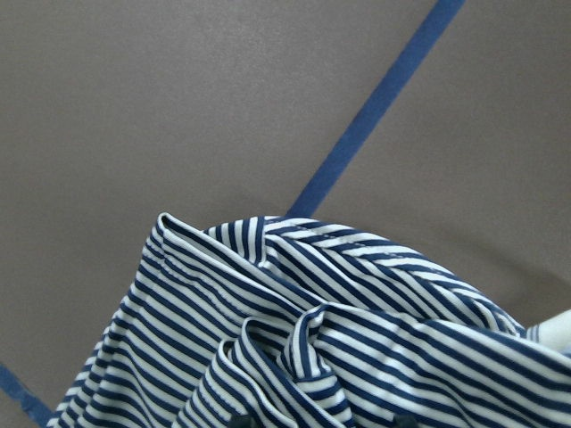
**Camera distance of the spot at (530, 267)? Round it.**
approximately 16 centimetres

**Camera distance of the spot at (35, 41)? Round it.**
approximately 22 centimetres

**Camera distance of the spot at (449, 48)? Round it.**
approximately 18 centimetres

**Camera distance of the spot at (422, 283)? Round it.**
approximately 16 centimetres

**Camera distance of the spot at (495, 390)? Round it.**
approximately 14 centimetres

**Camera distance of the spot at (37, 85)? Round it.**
approximately 22 centimetres

